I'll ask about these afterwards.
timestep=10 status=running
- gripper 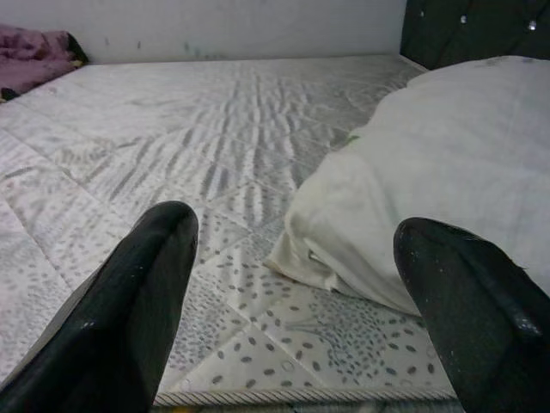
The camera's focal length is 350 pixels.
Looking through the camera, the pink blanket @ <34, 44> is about 127.5 centimeters away.
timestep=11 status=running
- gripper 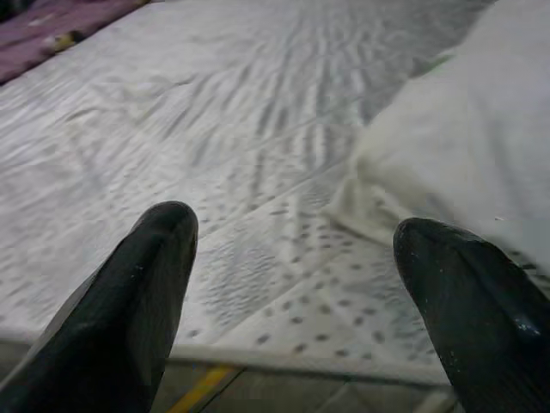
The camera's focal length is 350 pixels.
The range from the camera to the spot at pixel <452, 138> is 24.1 centimeters.
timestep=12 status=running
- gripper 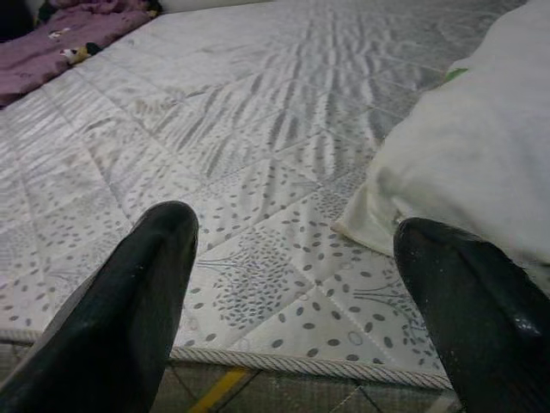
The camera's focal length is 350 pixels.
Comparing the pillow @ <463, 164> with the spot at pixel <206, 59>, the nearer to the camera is the pillow @ <463, 164>.
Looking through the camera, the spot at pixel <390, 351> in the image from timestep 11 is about 23.8 centimeters away.
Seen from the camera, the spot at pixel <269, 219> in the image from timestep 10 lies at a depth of 47.2 centimeters.
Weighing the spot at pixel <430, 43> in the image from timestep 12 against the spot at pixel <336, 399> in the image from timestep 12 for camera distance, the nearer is the spot at pixel <336, 399> in the image from timestep 12.
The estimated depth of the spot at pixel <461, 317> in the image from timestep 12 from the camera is 7.2 centimeters.
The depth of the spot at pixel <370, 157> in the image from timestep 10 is 34.1 centimeters.
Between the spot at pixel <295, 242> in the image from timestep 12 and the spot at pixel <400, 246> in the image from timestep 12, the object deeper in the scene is the spot at pixel <295, 242> in the image from timestep 12.
